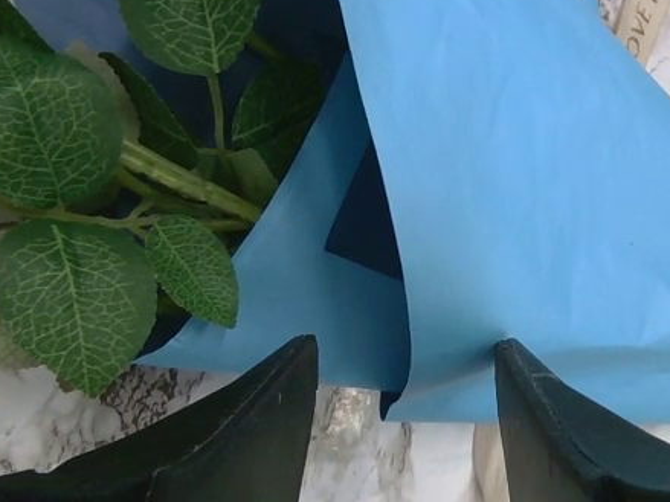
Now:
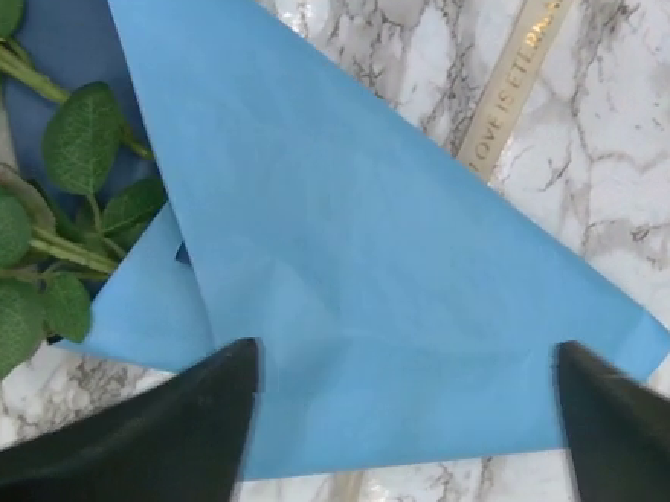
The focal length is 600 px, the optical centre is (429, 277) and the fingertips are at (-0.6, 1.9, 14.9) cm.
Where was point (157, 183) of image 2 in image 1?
[313, 65]
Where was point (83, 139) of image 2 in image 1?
out of view
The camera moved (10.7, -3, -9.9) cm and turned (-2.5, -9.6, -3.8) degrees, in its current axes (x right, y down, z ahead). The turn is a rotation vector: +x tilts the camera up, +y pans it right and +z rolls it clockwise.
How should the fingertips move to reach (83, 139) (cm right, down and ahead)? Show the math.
Match in image 1: out of view, so can't triangulate
Depth ≈ 24.2 cm
Right of the camera ≈ -14.2 cm
Down from the camera ≈ -5.6 cm
Offset = (right, down, depth) − fingertips = (-14.2, -5.6, 24.2) − (-0.6, 1.9, 14.9) = (-13.6, -7.5, 9.3) cm
Between the fingers? no
